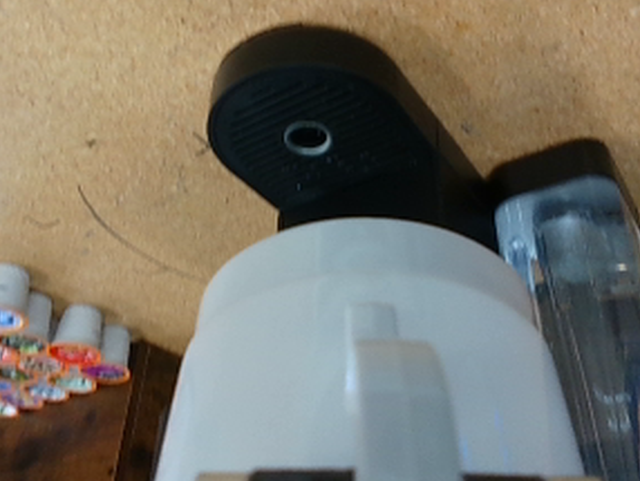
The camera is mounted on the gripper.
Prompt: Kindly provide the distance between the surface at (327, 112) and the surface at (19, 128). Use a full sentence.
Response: From the surface at (327, 112) to the surface at (19, 128) it is 8 inches.

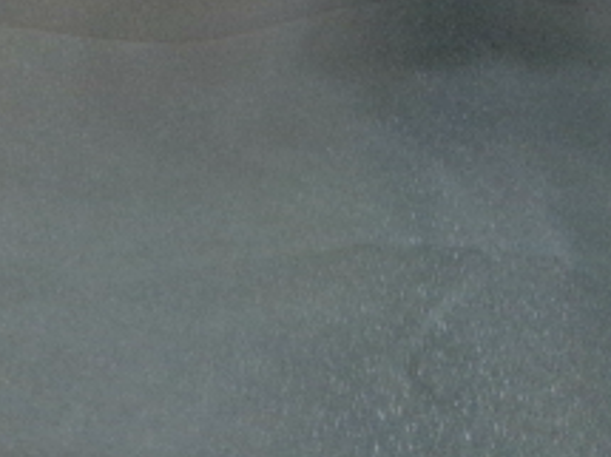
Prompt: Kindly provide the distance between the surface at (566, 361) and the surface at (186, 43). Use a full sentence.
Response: From the surface at (566, 361) to the surface at (186, 43) it is 8 inches.

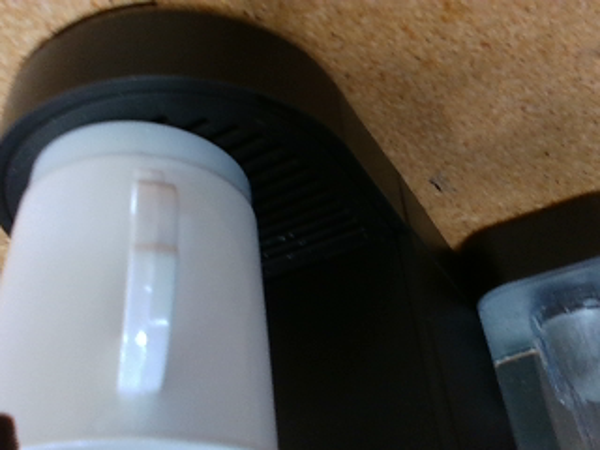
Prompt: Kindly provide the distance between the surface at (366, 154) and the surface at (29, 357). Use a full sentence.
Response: From the surface at (366, 154) to the surface at (29, 357) it is 5 inches.

